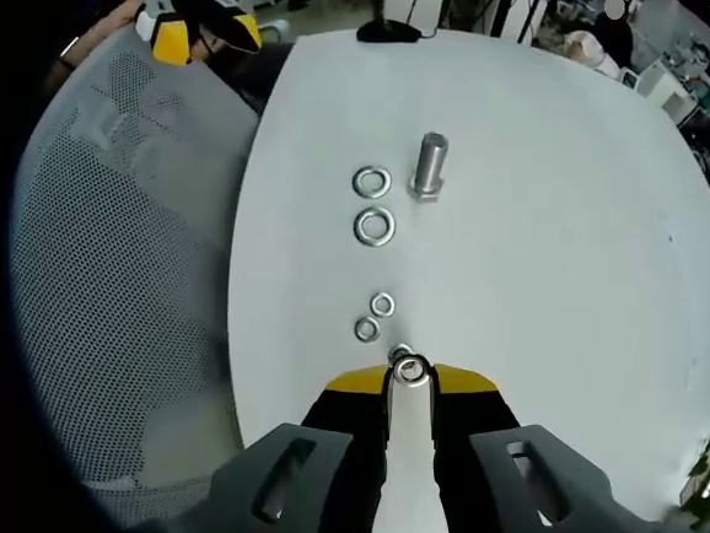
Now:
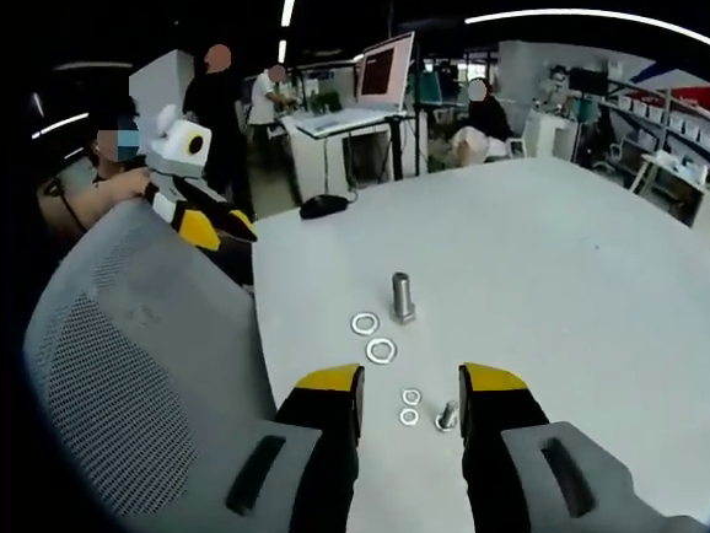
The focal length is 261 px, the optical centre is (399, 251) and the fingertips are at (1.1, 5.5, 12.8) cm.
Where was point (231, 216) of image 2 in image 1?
[235, 23]
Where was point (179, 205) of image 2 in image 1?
[159, 19]
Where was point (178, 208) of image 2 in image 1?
[157, 22]
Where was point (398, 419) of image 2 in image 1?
[354, 327]
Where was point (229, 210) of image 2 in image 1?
[234, 15]
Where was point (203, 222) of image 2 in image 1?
[180, 35]
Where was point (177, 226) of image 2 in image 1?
[153, 43]
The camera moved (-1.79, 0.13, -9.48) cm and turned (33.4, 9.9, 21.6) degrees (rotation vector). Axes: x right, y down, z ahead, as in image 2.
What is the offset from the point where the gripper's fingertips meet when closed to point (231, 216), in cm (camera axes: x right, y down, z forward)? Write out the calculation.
Match in image 1: (235, 23)
Lens distortion: too large to triangulate
Depth by eye ≈ 25.3 cm
Right of the camera ≈ -19.4 cm
Down from the camera ≈ -4.0 cm
From the fingertips = (right, down, depth) - fingertips = (-19.4, -4.0, 25.3) - (1.1, 5.5, 12.8) = (-20.5, -9.5, 12.5) cm
If I closed now, would that point be between the fingertips? no
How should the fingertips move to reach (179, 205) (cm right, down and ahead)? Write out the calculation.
Match in image 1: (159, 19)
Lens distortion: too large to triangulate
Depth by eye ≈ 18.1 cm
Right of the camera ≈ -21.1 cm
Down from the camera ≈ -4.4 cm
From the fingertips = (right, down, depth) - fingertips = (-21.1, -4.4, 18.1) - (1.1, 5.5, 12.8) = (-22.2, -9.9, 5.3) cm
If I closed now, would that point be between the fingertips? no
